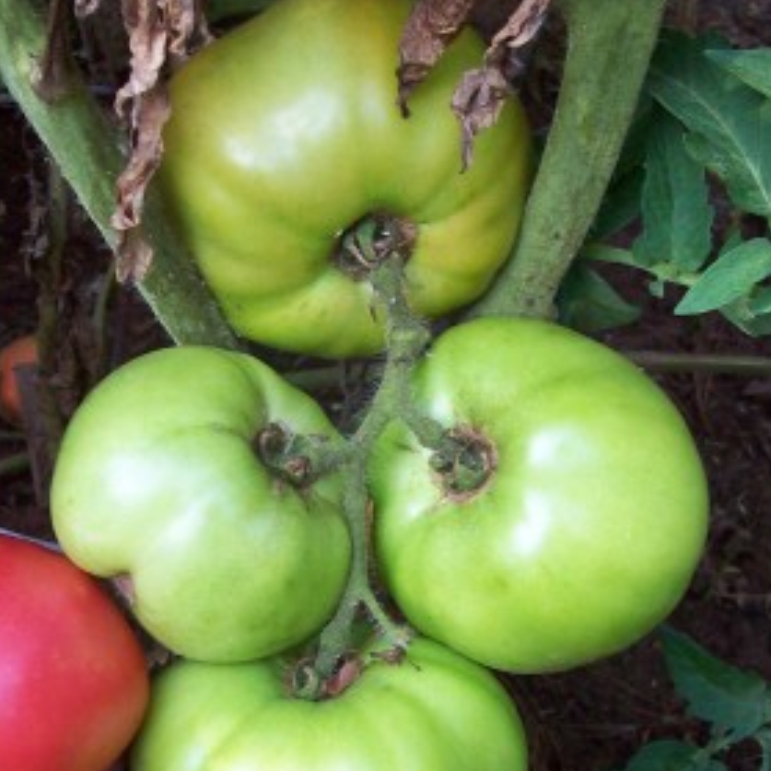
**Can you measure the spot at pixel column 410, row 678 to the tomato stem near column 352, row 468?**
approx. 2.1 inches

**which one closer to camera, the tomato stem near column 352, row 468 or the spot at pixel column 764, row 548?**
the tomato stem near column 352, row 468

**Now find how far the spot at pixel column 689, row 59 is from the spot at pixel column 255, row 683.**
approx. 7.3 inches

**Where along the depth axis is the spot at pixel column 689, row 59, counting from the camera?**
approx. 20.5 inches

